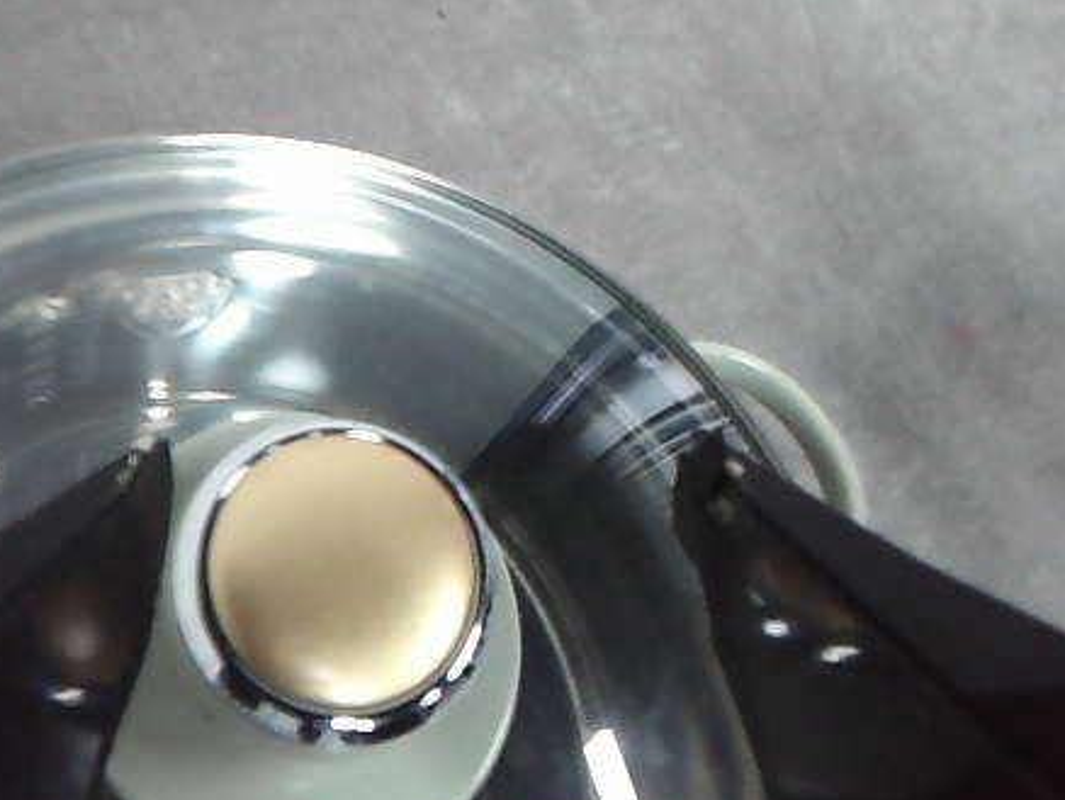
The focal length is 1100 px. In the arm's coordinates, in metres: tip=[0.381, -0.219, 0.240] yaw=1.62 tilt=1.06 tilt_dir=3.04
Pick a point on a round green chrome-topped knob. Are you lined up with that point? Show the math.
Round green chrome-topped knob: at (344, 572)
Spot straight below the gripper: (377, 568)
Offset right in the image ≈ -0.004 m
Offset up in the image ≈ -0.002 m
Image right, in the arm's axes = (cos(yaw), sin(yaw)) = (cos(1.62), sin(1.62)) = (-0.049, 0.999)
Image up, in the arm's axes = (-sin(yaw), cos(yaw)) = (-0.999, -0.049)
Move = offset right × image right + offset up × image up = -0.004 × (-0.049, 0.999) + (-0.002) × (-0.999, -0.049) = (0.002, -0.004) m
Target = tip + move = (0.381, -0.219) + (0.002, -0.004) = (0.383, -0.223) m
Length of the move = √(0.002² + (-0.004)²) = 0.004 m
Lined up (within 0.02 m)? 0.004 < 0.02, so yes
